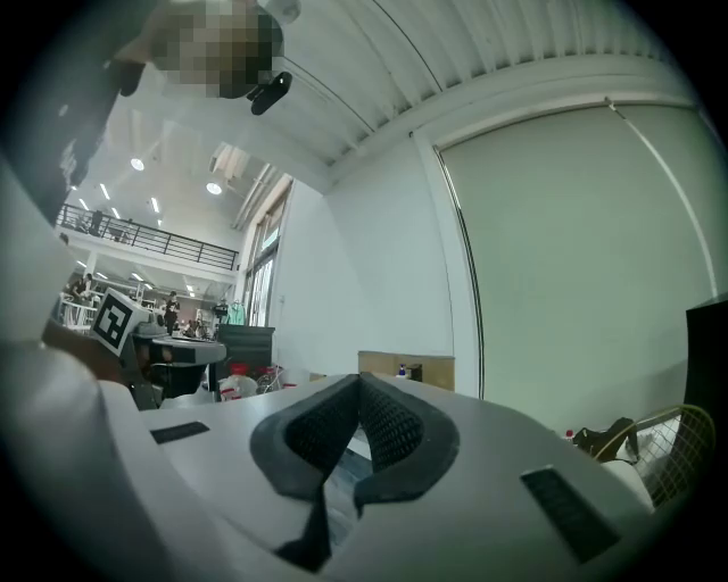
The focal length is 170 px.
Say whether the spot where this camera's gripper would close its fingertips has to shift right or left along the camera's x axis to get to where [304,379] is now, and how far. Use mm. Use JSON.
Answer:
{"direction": "left", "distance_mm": 509}

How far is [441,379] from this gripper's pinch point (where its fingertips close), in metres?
0.863

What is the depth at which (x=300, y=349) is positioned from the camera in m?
1.672

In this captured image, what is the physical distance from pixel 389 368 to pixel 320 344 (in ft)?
2.437

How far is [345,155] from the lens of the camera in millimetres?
1634

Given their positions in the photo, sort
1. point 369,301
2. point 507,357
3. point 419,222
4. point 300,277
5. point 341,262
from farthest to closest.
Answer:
point 300,277 > point 341,262 > point 369,301 > point 419,222 > point 507,357

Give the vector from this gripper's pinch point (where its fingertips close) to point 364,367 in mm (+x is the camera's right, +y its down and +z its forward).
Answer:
(28, 493, 989)

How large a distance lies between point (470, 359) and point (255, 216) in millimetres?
6718

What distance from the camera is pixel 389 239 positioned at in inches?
46.18

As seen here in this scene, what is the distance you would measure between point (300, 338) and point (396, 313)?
1.148 meters

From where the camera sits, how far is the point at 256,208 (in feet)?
16.386

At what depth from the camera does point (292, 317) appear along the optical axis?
1896mm

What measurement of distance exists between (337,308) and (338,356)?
38.8cm

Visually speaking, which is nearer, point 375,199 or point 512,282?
point 512,282

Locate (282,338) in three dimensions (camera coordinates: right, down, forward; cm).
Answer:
(-98.8, 64.2, 199.5)

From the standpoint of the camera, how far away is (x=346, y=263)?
1432 mm

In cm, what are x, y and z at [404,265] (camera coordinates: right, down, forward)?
(27.0, -13.7, 105.7)

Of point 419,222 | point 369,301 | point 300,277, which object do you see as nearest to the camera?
point 419,222

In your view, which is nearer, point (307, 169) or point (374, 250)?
point (374, 250)

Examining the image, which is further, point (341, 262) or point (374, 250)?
point (341, 262)

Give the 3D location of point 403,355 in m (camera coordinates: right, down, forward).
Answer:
(0.240, 0.392, 0.931)

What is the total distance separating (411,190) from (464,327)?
3.221 feet

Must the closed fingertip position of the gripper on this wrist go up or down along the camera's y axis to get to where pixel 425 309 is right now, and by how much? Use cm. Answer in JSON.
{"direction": "down", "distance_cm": 7.3}

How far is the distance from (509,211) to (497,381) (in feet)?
3.285

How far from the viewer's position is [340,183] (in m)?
1.769

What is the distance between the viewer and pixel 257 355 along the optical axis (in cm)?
134.0

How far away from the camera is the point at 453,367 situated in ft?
2.387
